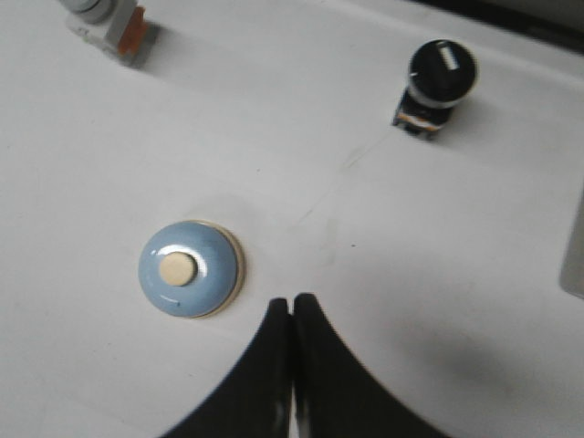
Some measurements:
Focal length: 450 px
Question: What's the minimum gripper opening that fits around the bell located at (190, 268)? Reply in plain English.
Answer: Around 64 millimeters across.

Question: How much distance separates the camera from the bell located at (190, 268)? Reply in plain English.
Answer: It's 257 millimeters away.

